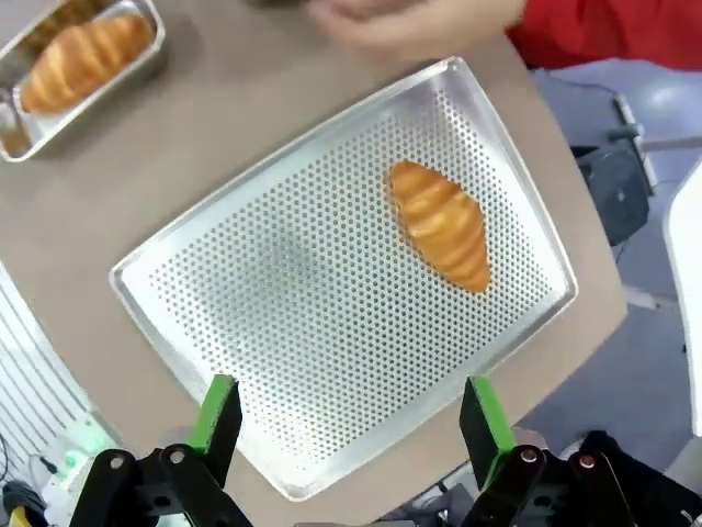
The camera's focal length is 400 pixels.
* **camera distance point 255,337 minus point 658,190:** -117.5 centimetres
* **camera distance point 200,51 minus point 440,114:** -5.2 centimetres
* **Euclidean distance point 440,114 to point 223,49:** 22.3 centimetres
